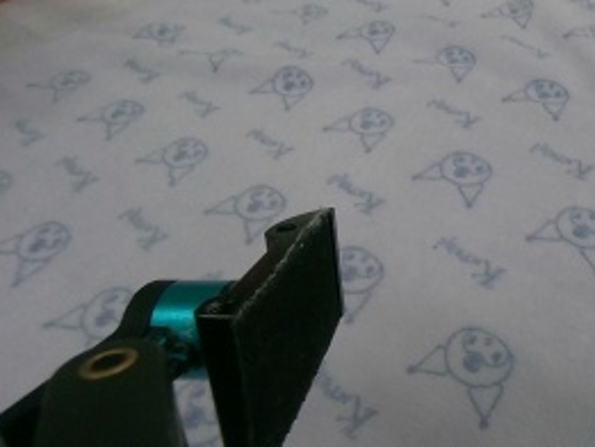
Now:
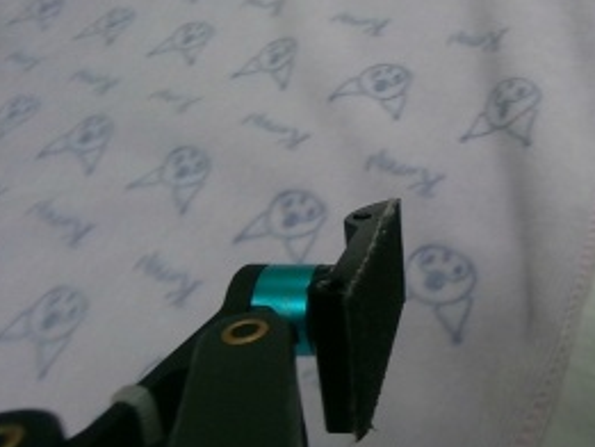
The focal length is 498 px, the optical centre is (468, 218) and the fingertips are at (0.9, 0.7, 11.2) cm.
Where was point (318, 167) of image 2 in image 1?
[560, 71]
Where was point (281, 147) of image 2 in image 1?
[532, 56]
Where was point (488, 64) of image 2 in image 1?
out of view
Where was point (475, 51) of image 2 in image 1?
out of view
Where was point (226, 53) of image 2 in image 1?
[474, 3]
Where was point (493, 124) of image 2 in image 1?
out of view
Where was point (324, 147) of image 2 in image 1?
[563, 61]
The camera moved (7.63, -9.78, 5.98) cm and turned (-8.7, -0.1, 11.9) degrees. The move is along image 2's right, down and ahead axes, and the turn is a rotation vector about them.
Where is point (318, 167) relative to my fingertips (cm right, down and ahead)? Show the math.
In image 1: (560, 71)
Lens distortion: small
Without the rotation = (560, 71) rotated by (8.7, 0.1, -11.9) degrees = (524, -33)
Parallax in x = 524 − 318 = 206 px
Pixels from centre = 524 − 468 = 56 px
Depth = (focal length × move right − pixels from centre × move ahead) / parallax = (498 × 7.63 − 56 × 5.98) / 206 = (3799.74 − 334.88) / 206 = 3464.86 / 206 = 16.8 cm
Right of the camera = (x − centre x) × depth / focal length = (318 − 468) × 16.8 / 498 = -5.1 cm
Down from the camera = (y − centre y) × depth / focal length = (167 − 218) × 16.8 / 498 = -1.7 cm
From the fingertips = (right, down, depth) − fingertips = (-5.1, -1.7, 16.8) − (0.9, 0.7, 11.2) = (-6.0, -2.4, 5.6) cm
Is that point where the fingertips would close? no
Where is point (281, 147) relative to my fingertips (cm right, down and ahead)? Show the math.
In image 1: (532, 56)
Lens distortion: small
Without the rotation = (532, 56) rotated by (8.7, 0.1, -11.9) degrees = (492, -43)
Parallax in x = 492 − 281 = 211 px
Pixels from centre = 492 − 468 = 24 px
Depth = (focal length × move right − pixels from centre × move ahead) / parallax = (498 × 7.63 − 24 × 5.98) / 211 = (3799.74 − 143.52) / 211 = 3656.22 / 211 = 17.3 cm
Right of the camera = (x − centre x) × depth / focal length = (281 − 468) × 17.3 / 498 = -6.5 cm
Down from the camera = (y − centre y) × depth / focal length = (147 − 218) × 17.3 / 498 = -2.5 cm
From the fingertips = (right, down, depth) − fingertips = (-6.5, -2.5, 17.3) − (0.9, 0.7, 11.2) = (-7.4, -3.2, 6.1) cm
Is that point where the fingertips would close? no
